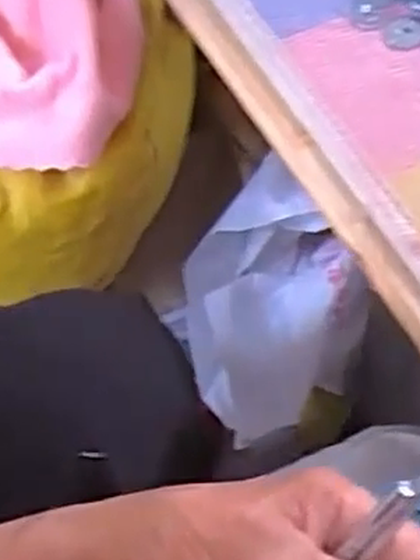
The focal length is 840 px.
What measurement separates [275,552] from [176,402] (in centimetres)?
14.8

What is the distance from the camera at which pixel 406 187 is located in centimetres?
36.9

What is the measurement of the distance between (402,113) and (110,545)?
0.767ft

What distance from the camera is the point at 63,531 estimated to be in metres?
0.301

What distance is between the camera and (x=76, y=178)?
1.692 feet

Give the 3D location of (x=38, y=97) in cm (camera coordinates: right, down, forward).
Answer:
(-9.7, -10.5, 48.6)

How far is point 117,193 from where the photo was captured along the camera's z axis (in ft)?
1.744

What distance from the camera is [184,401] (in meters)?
0.405

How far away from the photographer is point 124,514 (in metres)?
0.296

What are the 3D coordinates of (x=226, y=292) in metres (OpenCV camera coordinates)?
(0.014, 0.009, 0.663)

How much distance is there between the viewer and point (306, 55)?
1.372ft

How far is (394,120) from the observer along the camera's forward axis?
0.389 meters

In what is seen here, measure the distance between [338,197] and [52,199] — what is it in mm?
211

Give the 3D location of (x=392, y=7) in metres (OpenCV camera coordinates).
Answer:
(0.096, -0.144, 0.427)

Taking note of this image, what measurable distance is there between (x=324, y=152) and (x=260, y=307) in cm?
29.1

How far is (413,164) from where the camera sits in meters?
0.375
